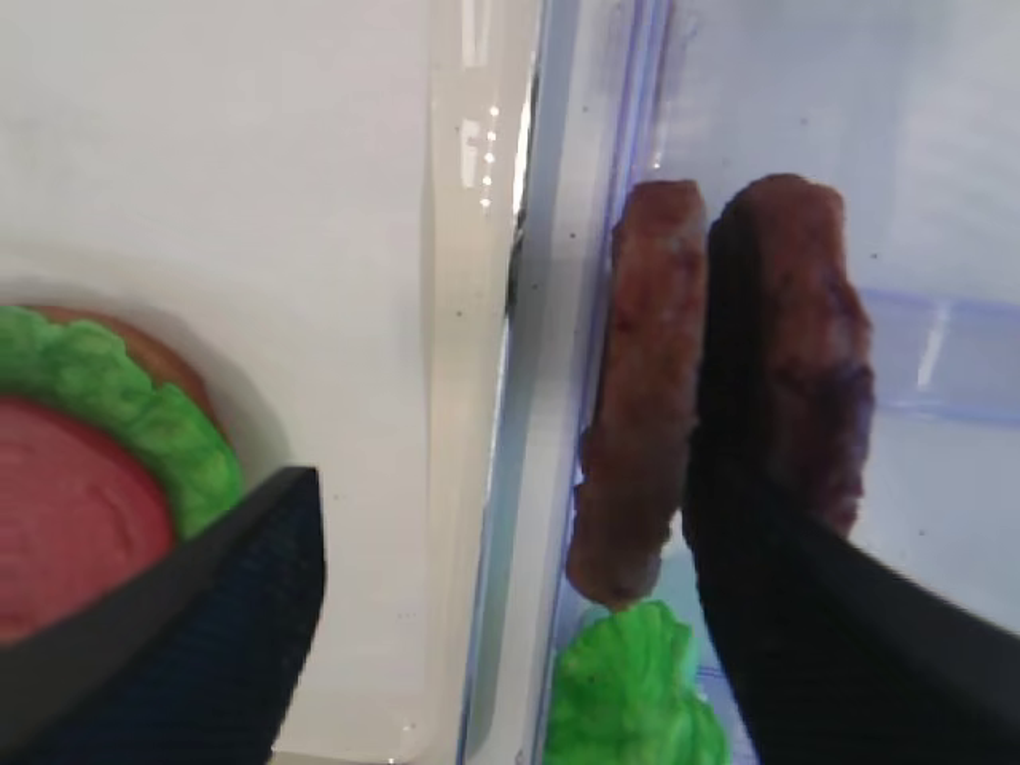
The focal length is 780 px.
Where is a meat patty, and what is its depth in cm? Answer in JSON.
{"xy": [635, 437], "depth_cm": 12.4}
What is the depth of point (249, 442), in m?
0.229
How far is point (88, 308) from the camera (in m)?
0.218
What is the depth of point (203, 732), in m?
0.079
